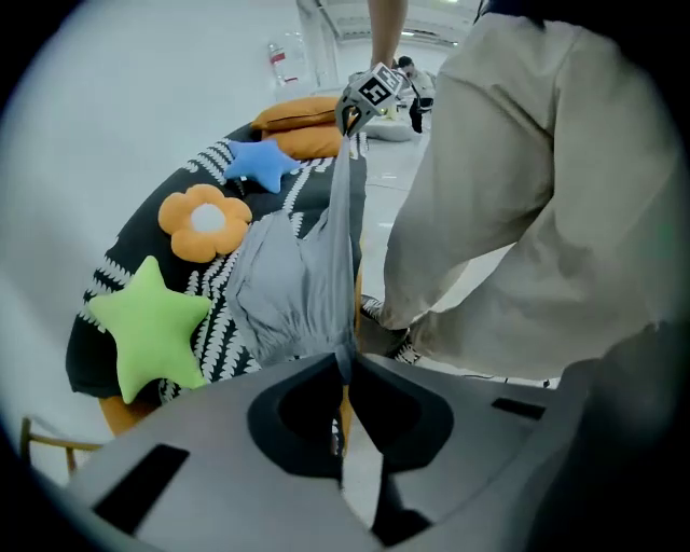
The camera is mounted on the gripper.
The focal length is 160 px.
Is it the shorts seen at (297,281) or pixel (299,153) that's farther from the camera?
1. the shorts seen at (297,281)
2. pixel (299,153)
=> 2.
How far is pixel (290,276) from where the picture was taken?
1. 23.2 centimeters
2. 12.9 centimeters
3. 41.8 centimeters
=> 3.
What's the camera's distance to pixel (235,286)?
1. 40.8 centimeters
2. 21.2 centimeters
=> 1.
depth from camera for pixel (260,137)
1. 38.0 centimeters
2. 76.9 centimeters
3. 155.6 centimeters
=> 2.
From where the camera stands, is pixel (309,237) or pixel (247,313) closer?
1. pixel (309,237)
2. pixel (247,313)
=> 2.
